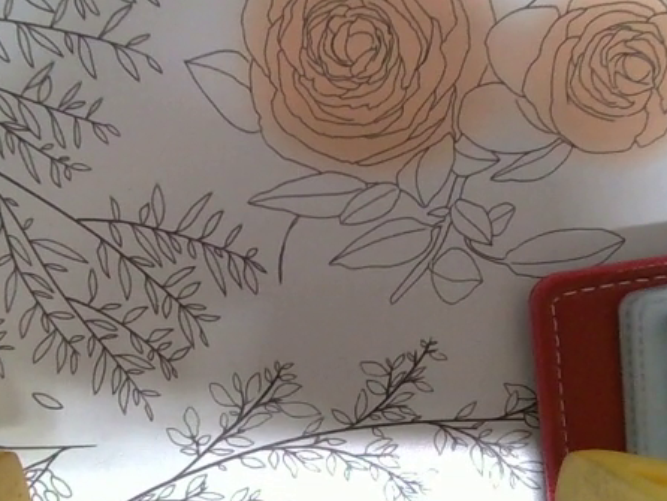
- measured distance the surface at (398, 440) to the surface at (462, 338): 23 mm
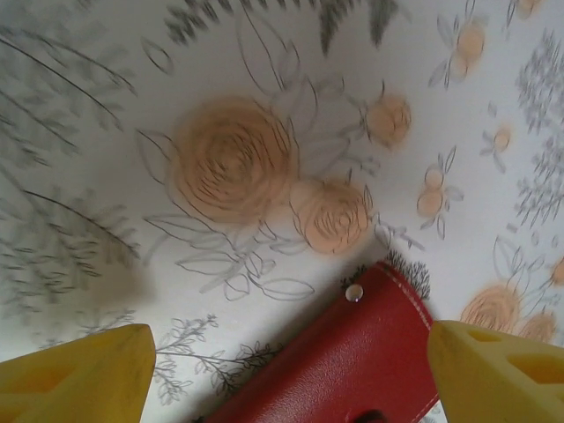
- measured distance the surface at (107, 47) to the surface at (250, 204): 58 mm
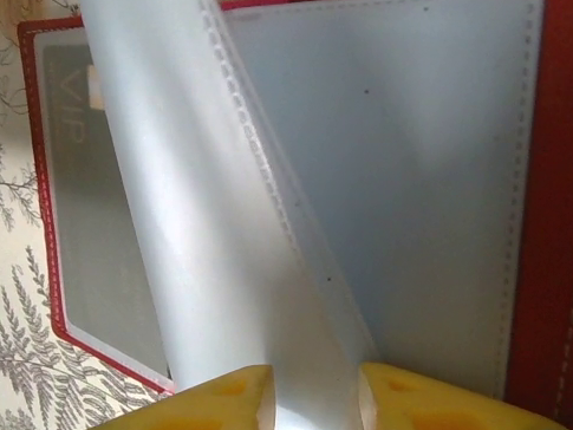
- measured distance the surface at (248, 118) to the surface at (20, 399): 204 mm
